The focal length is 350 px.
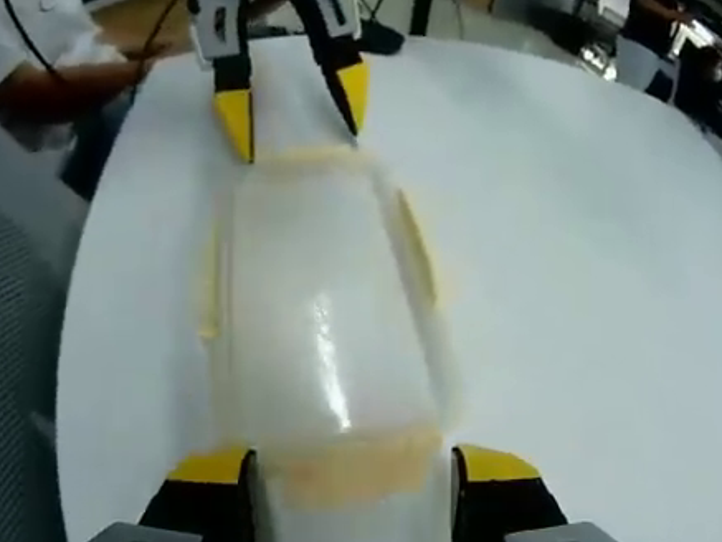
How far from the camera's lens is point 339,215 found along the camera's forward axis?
20.8 cm

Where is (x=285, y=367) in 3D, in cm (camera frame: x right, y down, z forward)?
(-3.5, 4.4, 15.4)

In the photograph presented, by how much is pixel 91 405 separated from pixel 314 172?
0.196 metres

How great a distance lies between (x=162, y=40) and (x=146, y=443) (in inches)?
31.68

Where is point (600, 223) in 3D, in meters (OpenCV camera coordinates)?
(0.197, -0.041, 0.239)

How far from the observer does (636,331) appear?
0.185 meters

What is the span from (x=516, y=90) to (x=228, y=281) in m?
0.388

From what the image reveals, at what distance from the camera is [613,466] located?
0.135 metres

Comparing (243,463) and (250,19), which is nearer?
(243,463)

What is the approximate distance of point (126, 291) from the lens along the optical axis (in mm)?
166

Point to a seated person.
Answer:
(5, 35)

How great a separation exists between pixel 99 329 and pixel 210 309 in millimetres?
69

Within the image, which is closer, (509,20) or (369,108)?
(369,108)

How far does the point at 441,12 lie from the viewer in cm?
309.5

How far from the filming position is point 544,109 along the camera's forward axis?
0.338 metres

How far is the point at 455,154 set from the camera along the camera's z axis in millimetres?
257

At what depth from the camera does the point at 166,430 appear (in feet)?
0.428

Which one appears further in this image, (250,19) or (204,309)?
(250,19)
